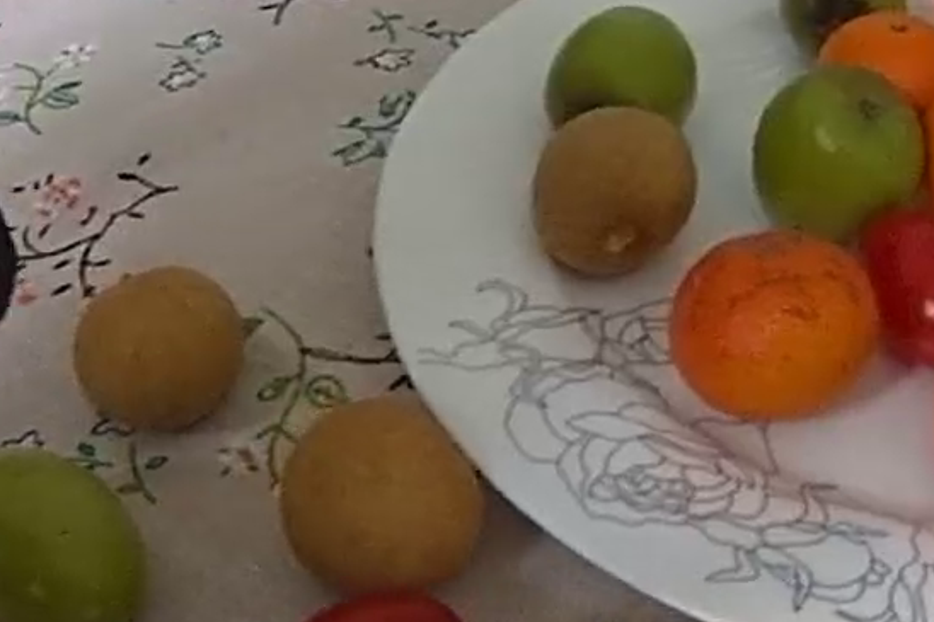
- Which side of the green fruit seen at 43,551, left or right in the camera view, faces away from the brown kiwi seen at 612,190?
- left
- If you reflected this image in a mirror held along its side edge, would the reflection show the brown kiwi to the right or left of the green fruit seen at 43,551?
- left
- If objects in the photo were listed from top to bottom, which of the green fruit seen at 43,551 or the brown kiwi would come later?
- the green fruit
